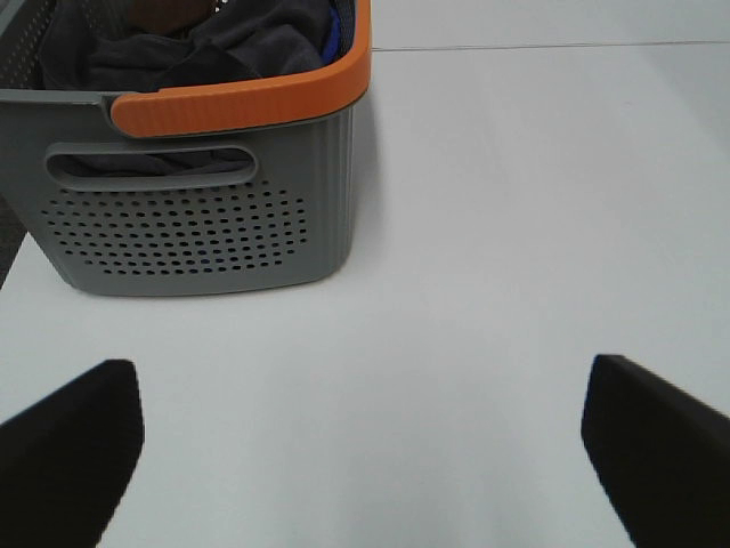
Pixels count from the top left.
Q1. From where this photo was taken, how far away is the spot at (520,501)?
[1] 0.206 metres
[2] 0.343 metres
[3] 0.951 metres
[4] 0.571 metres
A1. [2] 0.343 metres

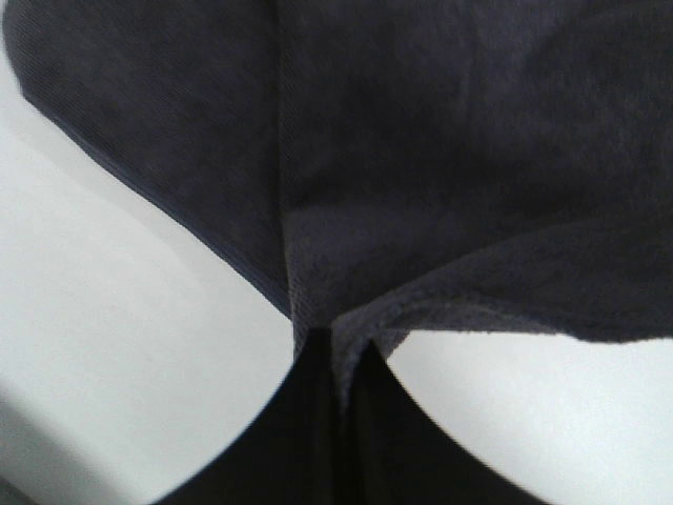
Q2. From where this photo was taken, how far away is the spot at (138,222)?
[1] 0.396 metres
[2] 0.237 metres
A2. [2] 0.237 metres

